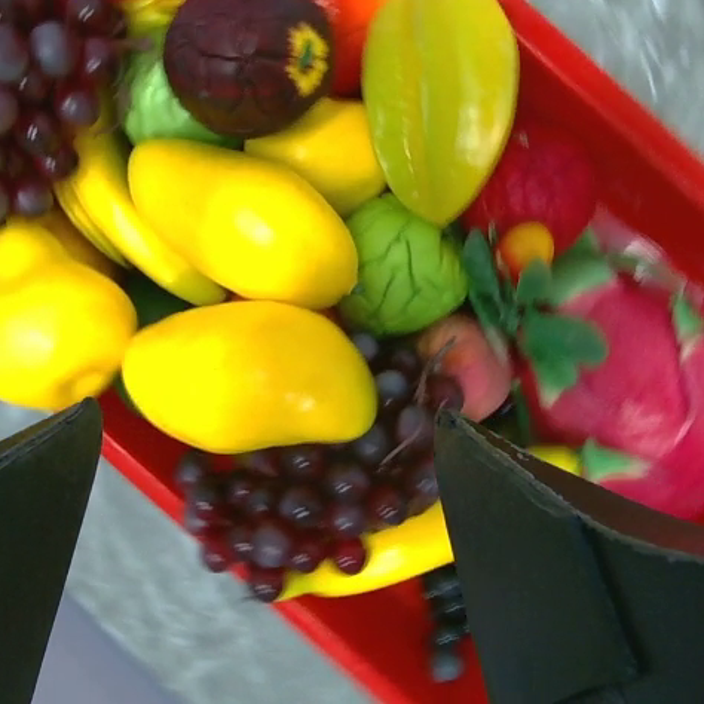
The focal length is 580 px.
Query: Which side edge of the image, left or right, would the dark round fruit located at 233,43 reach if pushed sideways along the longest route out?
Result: right
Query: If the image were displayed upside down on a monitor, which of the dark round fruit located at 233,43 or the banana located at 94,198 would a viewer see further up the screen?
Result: the banana
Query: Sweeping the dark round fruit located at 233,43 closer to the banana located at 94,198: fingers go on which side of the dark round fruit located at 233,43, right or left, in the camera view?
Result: right
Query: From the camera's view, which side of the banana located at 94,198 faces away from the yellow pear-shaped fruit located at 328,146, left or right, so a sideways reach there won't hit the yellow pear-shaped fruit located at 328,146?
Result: left
